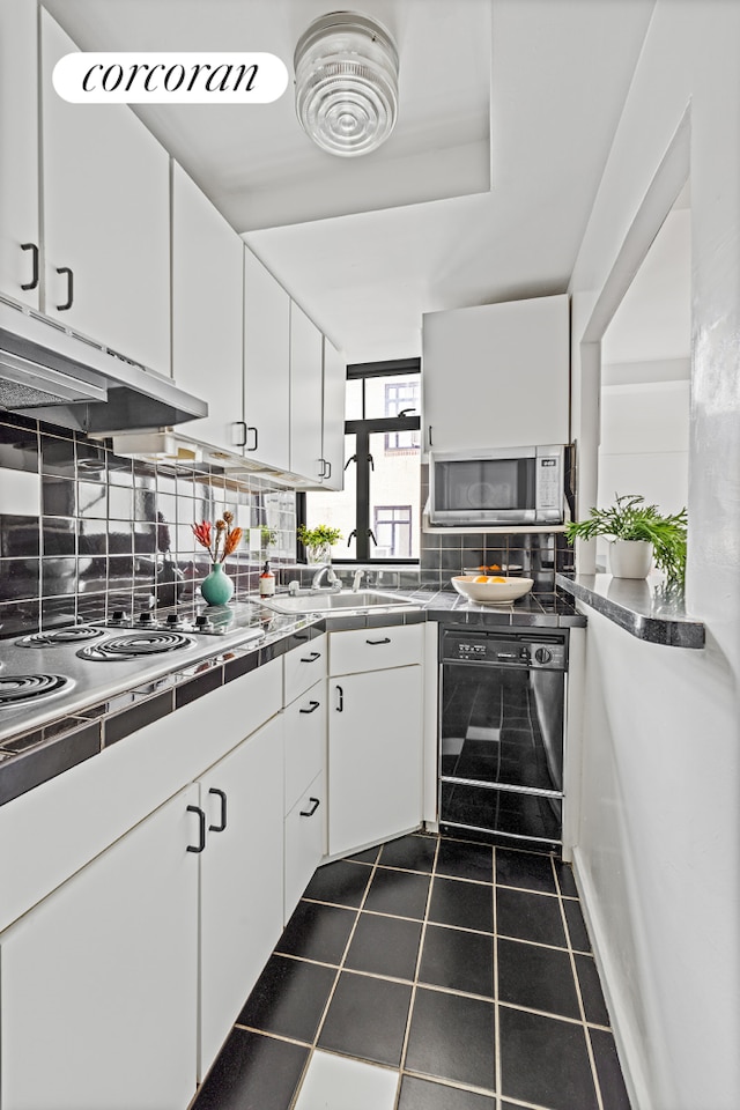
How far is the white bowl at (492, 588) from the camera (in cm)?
222.7
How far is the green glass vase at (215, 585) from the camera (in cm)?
198.2
